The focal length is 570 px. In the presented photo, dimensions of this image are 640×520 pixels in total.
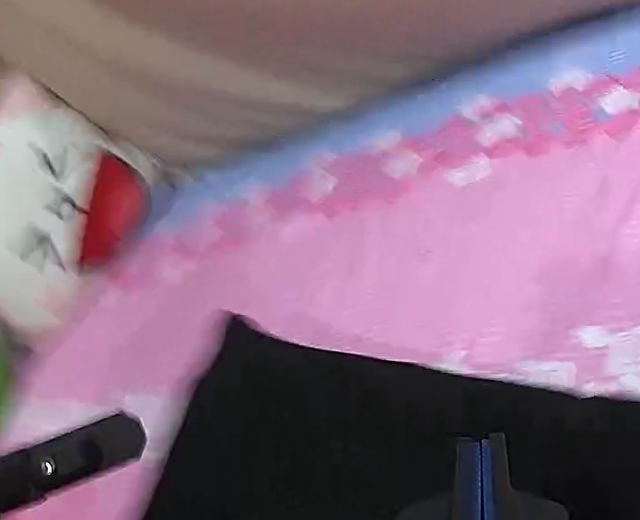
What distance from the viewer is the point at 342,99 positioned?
0.640 meters

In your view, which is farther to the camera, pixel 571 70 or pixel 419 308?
pixel 571 70

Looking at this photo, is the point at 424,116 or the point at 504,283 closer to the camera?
the point at 504,283

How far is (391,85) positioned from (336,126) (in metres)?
0.084

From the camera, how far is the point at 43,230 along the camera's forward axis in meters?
0.814

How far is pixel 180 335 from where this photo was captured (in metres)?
0.488

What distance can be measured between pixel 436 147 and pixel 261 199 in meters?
0.235

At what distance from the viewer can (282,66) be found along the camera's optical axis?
614mm

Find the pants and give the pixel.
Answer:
(311, 433)

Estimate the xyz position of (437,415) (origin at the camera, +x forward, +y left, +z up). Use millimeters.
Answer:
(228, -48, -65)

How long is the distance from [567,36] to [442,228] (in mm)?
249

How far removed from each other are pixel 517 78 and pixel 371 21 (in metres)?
0.146

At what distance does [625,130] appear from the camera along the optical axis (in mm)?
310

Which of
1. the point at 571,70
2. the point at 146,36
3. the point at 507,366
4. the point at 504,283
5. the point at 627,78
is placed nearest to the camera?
the point at 507,366

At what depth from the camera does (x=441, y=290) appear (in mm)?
299

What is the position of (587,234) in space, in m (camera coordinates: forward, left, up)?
(0.260, -0.130, 0.014)

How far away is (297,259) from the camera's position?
447 millimetres

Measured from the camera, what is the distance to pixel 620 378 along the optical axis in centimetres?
18.6
